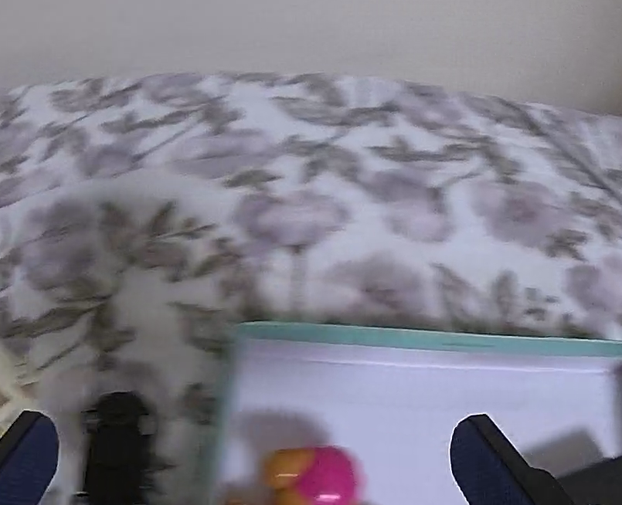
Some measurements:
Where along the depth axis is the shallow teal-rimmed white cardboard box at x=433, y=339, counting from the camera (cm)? The depth is 22.2 cm.
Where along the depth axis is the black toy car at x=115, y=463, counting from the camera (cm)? The depth is 18.7 cm.
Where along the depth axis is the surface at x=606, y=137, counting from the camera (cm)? The depth is 34.8 cm.
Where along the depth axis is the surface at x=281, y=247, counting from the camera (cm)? The depth is 28.1 cm.
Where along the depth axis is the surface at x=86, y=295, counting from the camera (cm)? The depth is 26.3 cm.
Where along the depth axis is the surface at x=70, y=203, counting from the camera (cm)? The depth is 30.1 cm.
